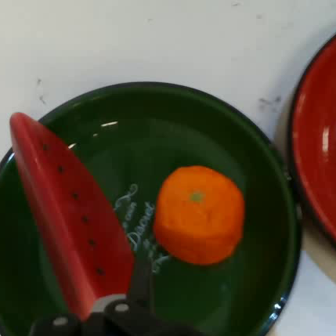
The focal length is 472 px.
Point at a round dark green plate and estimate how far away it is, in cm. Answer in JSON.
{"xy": [246, 265], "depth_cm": 32.3}
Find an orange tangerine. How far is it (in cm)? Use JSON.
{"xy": [199, 214], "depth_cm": 29.2}
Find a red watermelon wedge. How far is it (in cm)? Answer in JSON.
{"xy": [70, 215], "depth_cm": 26.9}
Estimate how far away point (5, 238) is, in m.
0.346
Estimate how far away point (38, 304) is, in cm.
33.1
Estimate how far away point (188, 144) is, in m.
0.362
